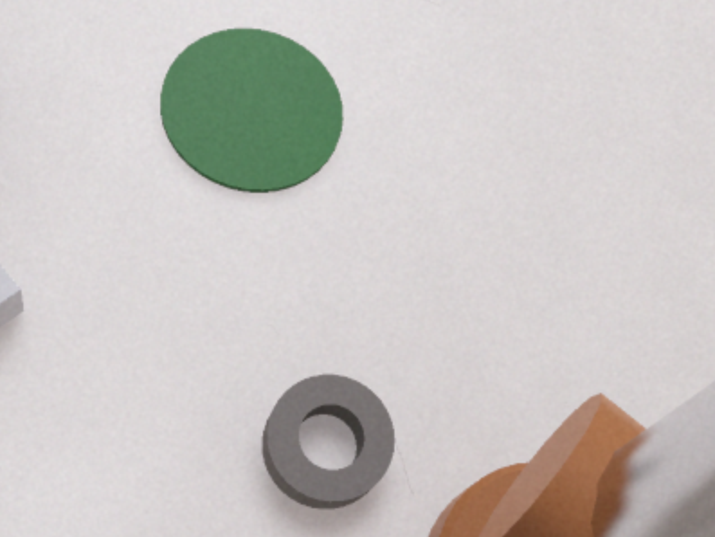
| the point at (177,87) distance from lens (m) | 0.651 |
| the point at (235,71) vs the point at (317,469) nearer camera | point at (317,469) |
| estimated depth of the coaster at (251,110) (m) | 0.655 |
| measured depth of the point at (191,67) (m) | 0.657 |
| camera-to-point at (458,53) distance (m) | 0.702 |
